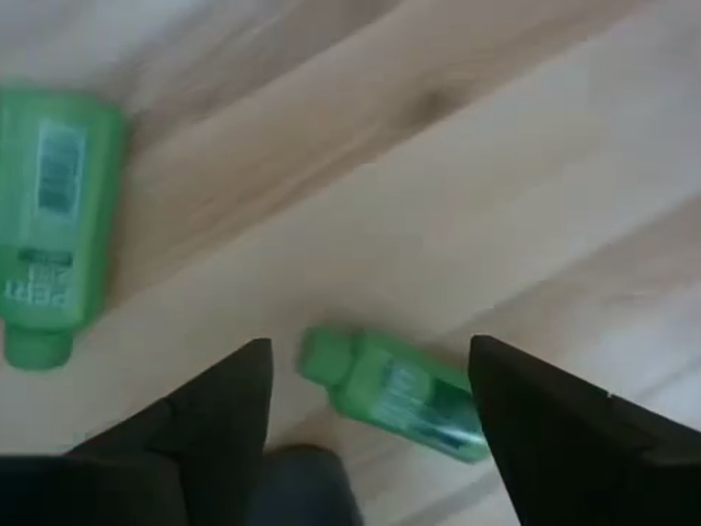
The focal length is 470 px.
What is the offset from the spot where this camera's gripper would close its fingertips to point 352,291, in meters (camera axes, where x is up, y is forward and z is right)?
(0.007, 0.101, -0.005)

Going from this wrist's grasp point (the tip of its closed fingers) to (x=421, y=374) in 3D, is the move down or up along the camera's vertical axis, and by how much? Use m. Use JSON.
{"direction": "down", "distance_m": 0.028}

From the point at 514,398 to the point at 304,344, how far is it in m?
0.131

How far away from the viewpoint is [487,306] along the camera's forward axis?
0.743 ft

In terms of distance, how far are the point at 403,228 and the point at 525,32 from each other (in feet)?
0.293

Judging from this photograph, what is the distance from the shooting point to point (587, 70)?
0.196 metres

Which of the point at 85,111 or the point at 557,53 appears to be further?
the point at 557,53

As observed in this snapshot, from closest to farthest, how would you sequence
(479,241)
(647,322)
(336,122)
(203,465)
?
(203,465), (336,122), (479,241), (647,322)

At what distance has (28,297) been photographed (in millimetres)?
161

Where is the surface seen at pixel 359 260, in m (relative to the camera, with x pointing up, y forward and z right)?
(0.001, 0.206, 0.004)

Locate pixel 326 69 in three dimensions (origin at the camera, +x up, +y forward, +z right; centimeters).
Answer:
(7.2, 17.7, -0.9)

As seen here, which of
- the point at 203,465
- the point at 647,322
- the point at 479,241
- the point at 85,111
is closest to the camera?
the point at 203,465

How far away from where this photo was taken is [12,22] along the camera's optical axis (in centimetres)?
15.3

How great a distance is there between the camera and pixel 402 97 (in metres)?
0.186

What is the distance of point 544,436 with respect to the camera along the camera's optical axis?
0.254ft

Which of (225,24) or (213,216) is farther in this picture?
(213,216)

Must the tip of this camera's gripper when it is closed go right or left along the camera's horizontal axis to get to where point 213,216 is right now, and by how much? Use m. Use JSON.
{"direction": "left", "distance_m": 0.061}

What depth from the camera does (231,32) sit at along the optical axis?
0.547ft

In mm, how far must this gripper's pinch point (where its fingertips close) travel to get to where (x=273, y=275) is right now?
101

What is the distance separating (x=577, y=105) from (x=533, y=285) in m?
0.081

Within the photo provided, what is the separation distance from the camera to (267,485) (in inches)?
8.26

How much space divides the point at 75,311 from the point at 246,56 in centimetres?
11.2

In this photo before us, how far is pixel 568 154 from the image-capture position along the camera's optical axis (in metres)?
0.207

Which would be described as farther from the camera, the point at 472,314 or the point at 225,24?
the point at 472,314

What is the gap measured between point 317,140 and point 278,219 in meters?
0.035

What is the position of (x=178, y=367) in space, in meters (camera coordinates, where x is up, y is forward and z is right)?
(-0.047, 0.208, -0.077)

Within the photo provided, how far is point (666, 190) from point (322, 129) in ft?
0.535
